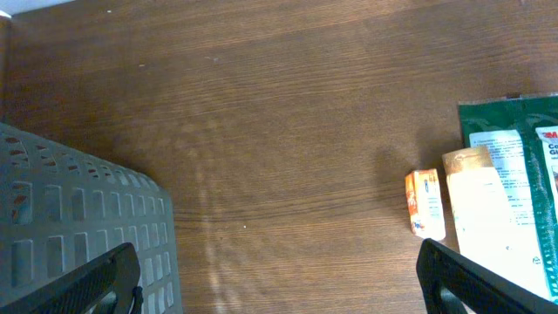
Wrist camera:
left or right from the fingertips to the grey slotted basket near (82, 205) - Left.
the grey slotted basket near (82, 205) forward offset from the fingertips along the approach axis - 0.11 meters.
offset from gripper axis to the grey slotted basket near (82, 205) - 0.16 meters to the left, 0.06 meters down.
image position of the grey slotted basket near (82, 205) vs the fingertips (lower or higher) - Higher.
